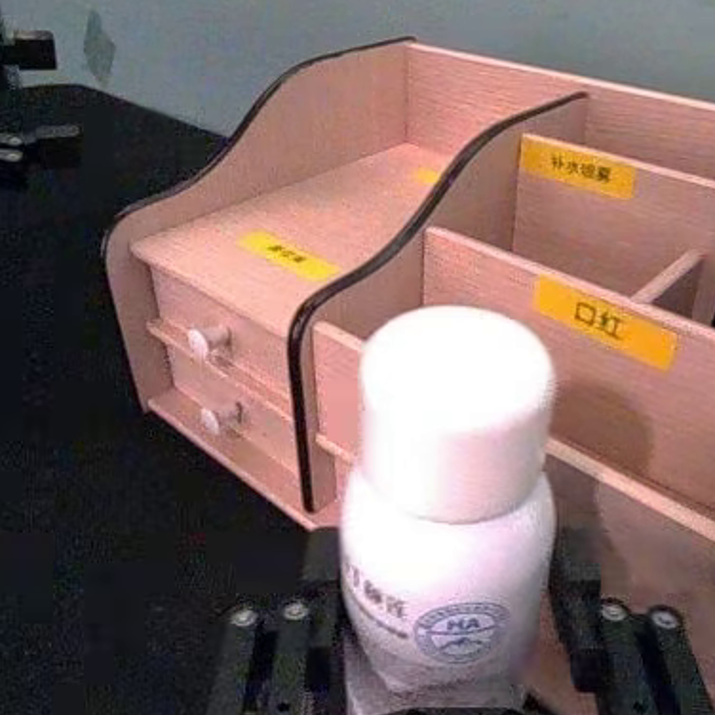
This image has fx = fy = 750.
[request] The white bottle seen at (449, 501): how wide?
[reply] 39 millimeters.
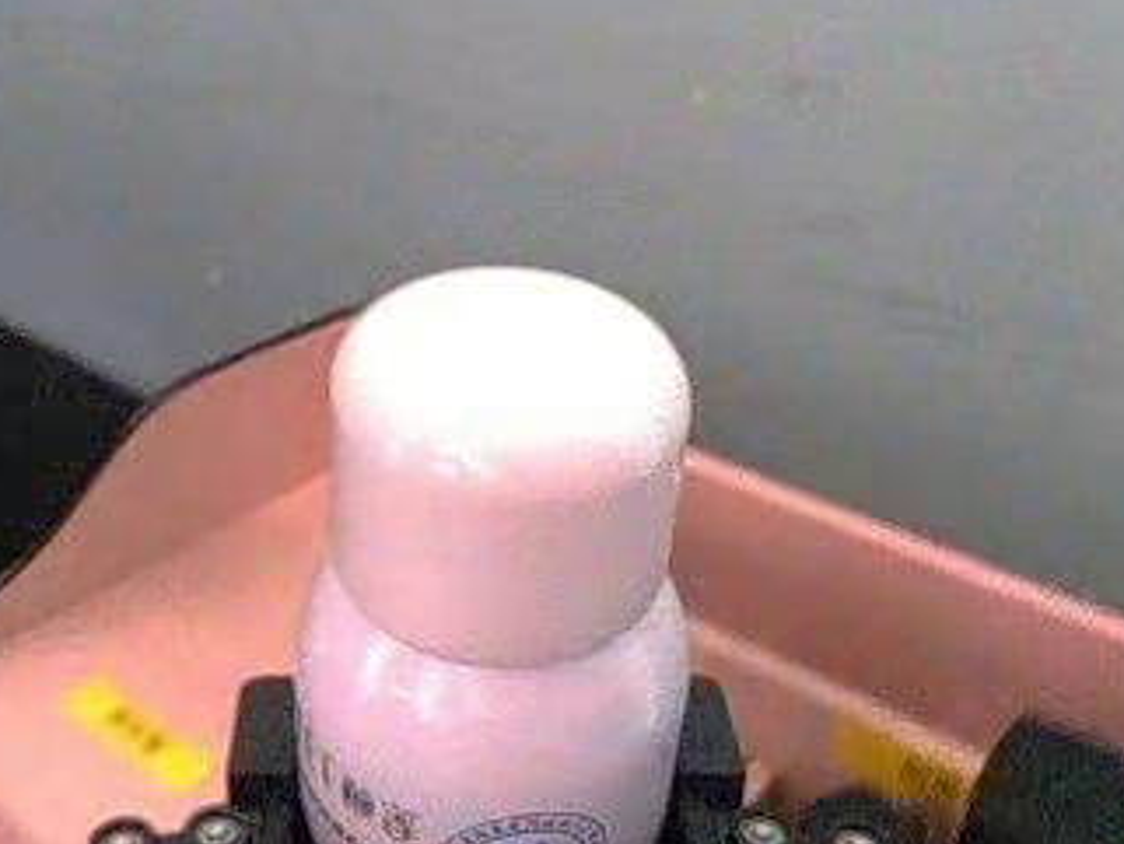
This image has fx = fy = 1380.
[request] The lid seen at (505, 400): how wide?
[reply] 31 millimeters.
